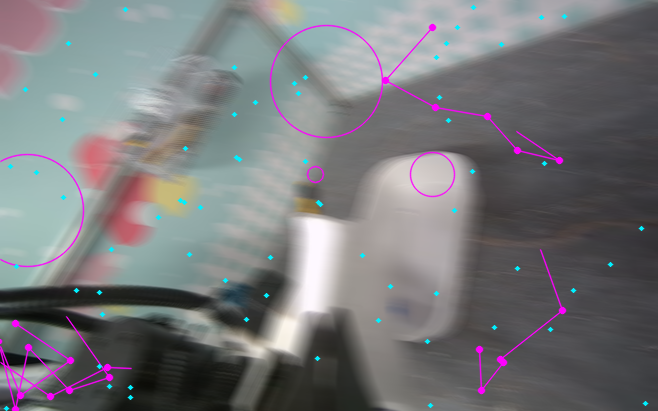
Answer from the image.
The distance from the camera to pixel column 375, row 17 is fifty-three centimetres.
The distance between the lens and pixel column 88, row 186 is fifty-one centimetres.
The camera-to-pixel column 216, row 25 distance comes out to sixty centimetres.
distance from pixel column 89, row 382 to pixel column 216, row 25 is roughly seventy-one centimetres
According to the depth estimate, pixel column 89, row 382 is fifteen centimetres from the camera.
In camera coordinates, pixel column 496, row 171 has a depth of thirty-four centimetres.
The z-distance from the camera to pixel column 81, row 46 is forty-nine centimetres.
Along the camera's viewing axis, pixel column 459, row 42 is forty-nine centimetres out.
